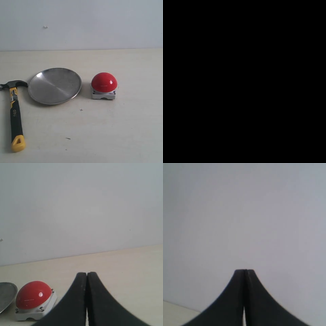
Which is nearer in depth, the red button seen at <33, 294> or pixel <141, 234>? -> The red button seen at <33, 294> is nearer.
Estimate how far from the lens pixel <106, 212> is. A rough figure will do. -> It's 62 centimetres away.
Figure out whether pixel <65, 239> or pixel <63, 174> is nearer the camera. -> Pixel <63, 174> is closer to the camera.
Let me know the depth of pixel <70, 221>. A rough figure will do. -> 65 centimetres.
Find the depth of pixel <18, 192>. A rough figure will do. -> Pixel <18, 192> sits about 62 centimetres away.
Pixel <70, 221> to the red button seen at <33, 294>, how far? A rough figure will do. -> Estimated: 32 centimetres.
Distance of pixel <51, 262> from the lens? A rough figure will do. -> Looks like 70 centimetres.
